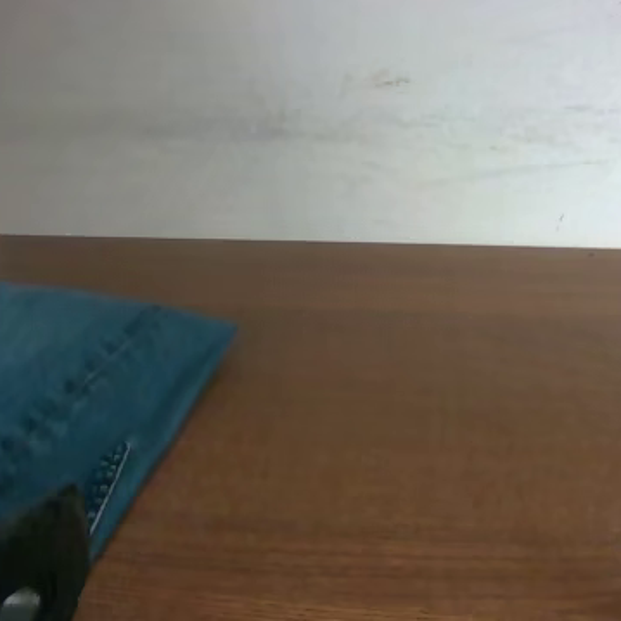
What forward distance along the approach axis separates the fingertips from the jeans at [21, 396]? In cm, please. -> 19.7
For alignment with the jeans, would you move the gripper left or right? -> left
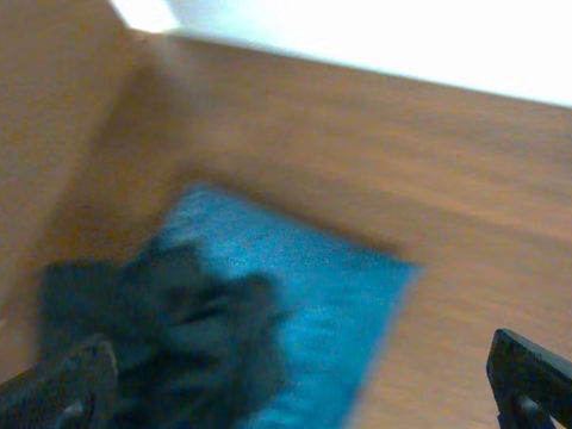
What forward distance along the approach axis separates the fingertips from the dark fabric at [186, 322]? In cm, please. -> 17.2
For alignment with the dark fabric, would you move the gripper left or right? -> left
